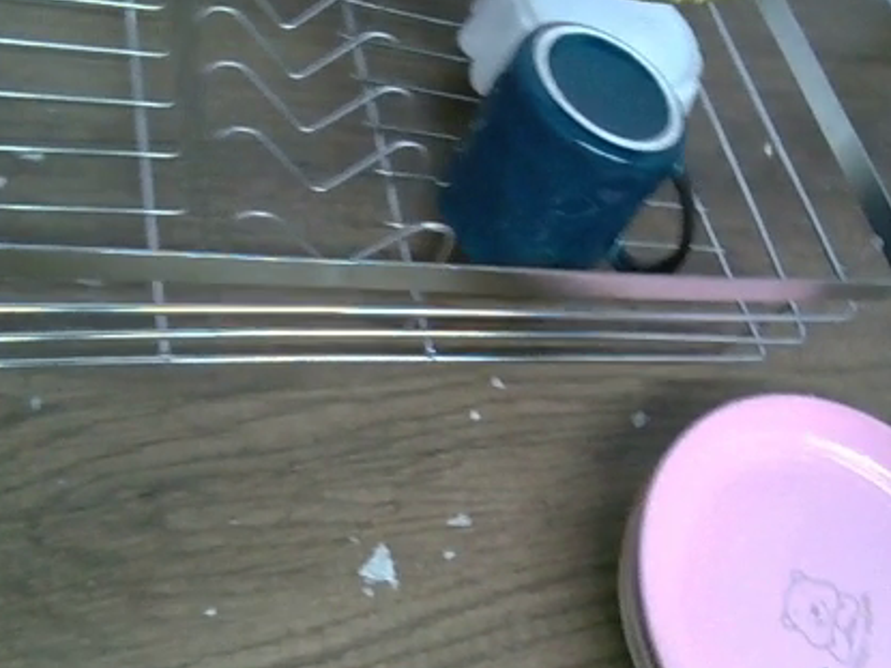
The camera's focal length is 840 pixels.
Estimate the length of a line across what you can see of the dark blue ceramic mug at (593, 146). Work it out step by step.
Real size ≈ 9.7 cm
Opposite edges: (462, 142), (683, 150)
Apparent size = √((683 - 462)² + (150 - 142)²) = 221 px
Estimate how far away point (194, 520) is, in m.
0.319
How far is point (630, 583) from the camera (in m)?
0.334
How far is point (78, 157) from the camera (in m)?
0.370
